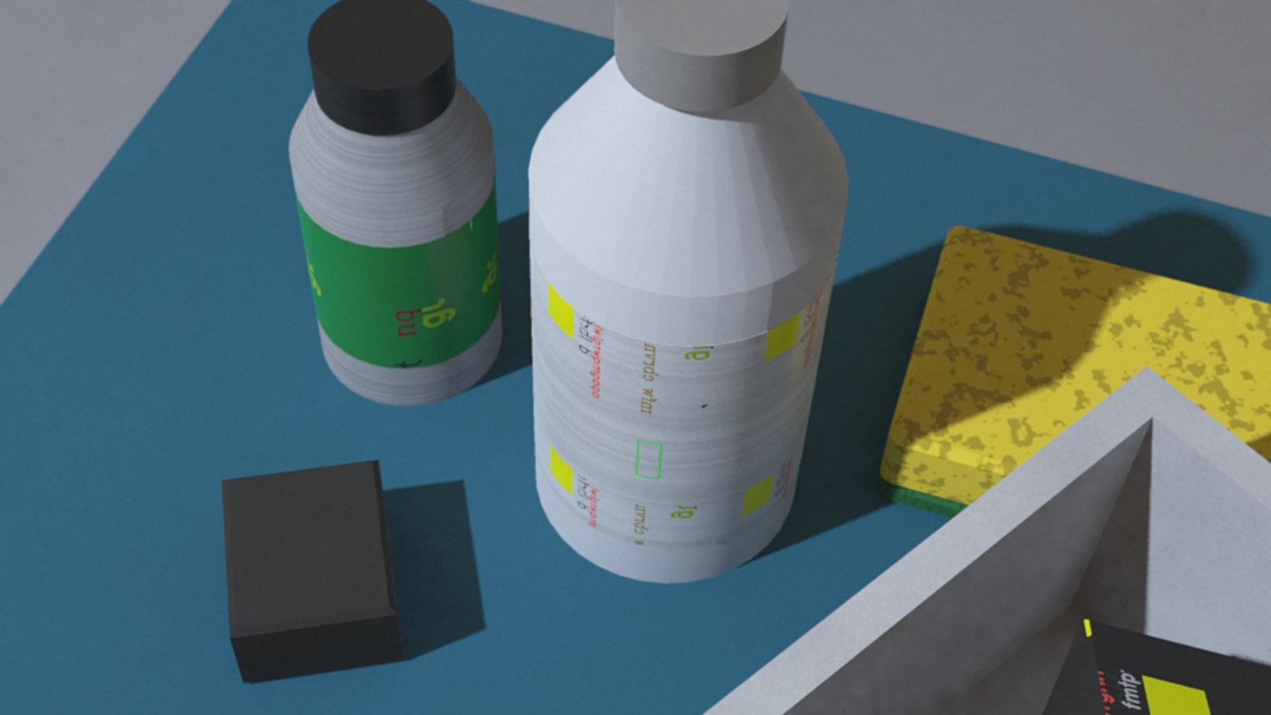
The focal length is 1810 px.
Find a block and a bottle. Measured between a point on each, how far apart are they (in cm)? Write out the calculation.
Block: at (310, 572), depth: about 38.2 cm
Bottle: at (398, 204), depth: about 38.3 cm
Difference in the image plane: about 8.0 cm
Depth difference = 38.3 - 38.2 = 0.1 cm
Distance = sqrt(difference in the image plane^2 + depth difference^2) = sqrt(8.0^2 + 0.1^2) = 8.0 cm
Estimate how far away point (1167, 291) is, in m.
0.434
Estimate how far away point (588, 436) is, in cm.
37.4
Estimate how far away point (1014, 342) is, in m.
0.423
